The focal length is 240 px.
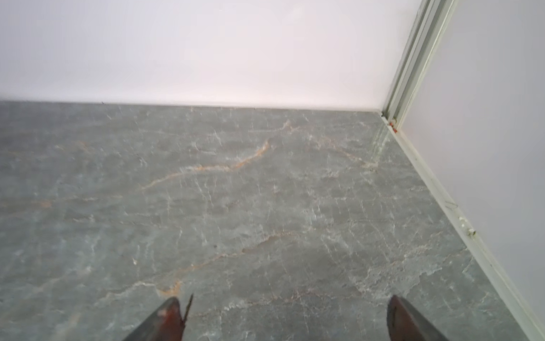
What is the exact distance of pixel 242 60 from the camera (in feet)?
1.357

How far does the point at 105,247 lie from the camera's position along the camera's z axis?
0.779 feet

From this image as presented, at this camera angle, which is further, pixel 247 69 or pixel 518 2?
pixel 247 69

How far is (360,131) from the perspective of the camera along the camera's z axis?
1.305 feet

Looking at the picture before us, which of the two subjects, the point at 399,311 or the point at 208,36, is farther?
the point at 208,36

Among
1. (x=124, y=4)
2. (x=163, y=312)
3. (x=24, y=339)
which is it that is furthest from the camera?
(x=124, y=4)

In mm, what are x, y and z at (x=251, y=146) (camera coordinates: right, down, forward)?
(-30, -33, 357)

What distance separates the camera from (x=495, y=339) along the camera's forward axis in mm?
188

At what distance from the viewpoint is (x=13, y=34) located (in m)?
0.389

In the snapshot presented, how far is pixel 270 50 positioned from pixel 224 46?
0.076m

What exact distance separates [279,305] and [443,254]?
0.181m

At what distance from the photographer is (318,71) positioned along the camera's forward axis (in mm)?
433

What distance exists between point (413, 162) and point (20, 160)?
52.9 centimetres

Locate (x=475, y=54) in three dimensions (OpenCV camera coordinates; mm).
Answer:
(277, -148, 317)

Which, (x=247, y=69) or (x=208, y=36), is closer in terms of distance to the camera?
(x=208, y=36)

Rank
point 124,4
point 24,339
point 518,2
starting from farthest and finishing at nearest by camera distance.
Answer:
point 124,4, point 518,2, point 24,339

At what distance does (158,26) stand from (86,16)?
0.102 m

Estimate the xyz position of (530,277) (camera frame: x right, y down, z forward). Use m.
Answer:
(0.273, 0.106, 0.238)

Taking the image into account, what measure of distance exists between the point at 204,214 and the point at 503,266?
0.335 m

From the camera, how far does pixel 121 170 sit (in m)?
0.312

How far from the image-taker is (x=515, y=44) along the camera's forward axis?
0.887ft

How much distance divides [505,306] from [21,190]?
51.2cm

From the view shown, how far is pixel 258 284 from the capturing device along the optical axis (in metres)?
0.215
